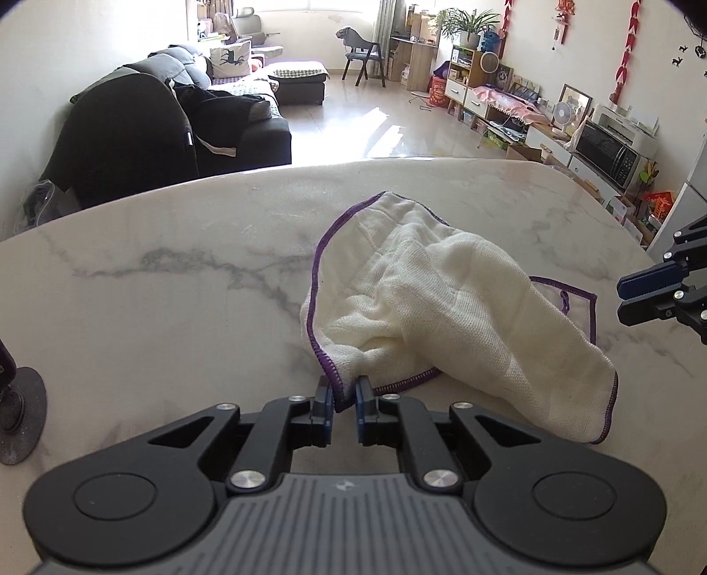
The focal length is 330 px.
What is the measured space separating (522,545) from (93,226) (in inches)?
16.39

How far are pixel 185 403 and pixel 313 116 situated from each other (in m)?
2.929

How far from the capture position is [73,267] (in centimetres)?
24.0

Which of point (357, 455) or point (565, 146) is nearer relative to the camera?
point (357, 455)

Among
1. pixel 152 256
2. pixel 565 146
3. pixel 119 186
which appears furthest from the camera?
pixel 565 146

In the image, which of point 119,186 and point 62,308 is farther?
point 119,186

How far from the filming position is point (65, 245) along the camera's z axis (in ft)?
0.857

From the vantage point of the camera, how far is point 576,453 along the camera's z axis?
0.057 meters

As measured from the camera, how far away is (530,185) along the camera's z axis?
390 millimetres

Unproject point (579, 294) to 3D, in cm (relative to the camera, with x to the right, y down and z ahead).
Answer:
(22.0, -0.9, 25.1)

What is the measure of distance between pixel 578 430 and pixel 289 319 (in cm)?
20.8

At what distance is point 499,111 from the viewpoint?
2249mm

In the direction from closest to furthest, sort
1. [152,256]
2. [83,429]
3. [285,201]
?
[83,429] < [152,256] < [285,201]

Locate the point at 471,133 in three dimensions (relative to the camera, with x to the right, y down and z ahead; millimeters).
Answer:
(1186, -1592, 2602)

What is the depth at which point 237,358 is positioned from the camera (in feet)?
0.651

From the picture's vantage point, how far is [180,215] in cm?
29.4

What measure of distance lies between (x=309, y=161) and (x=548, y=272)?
1.930 meters

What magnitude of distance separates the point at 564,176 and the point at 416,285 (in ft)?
1.535

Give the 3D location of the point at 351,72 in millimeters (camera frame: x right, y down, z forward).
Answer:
(96, -3157, 3659)

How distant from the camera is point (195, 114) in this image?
86.7 cm

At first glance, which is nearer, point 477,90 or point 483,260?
point 483,260

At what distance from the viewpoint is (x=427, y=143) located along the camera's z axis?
2.301 metres

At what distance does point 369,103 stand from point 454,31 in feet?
4.216
